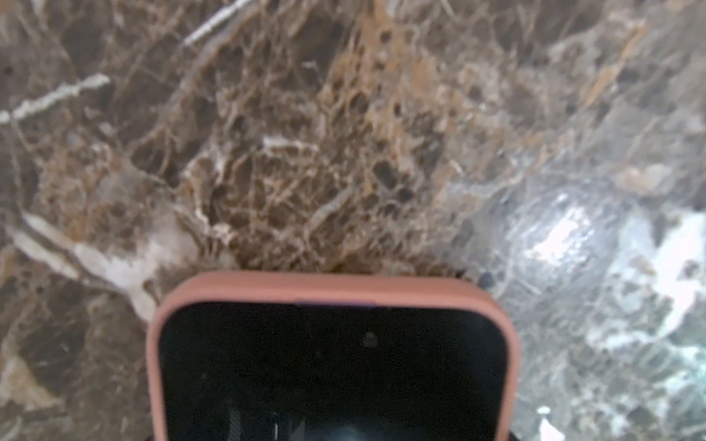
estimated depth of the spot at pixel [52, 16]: 2.8 inches.
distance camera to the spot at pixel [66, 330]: 3.4 inches.
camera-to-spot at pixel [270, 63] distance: 2.9 inches.
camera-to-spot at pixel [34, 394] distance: 3.6 inches.
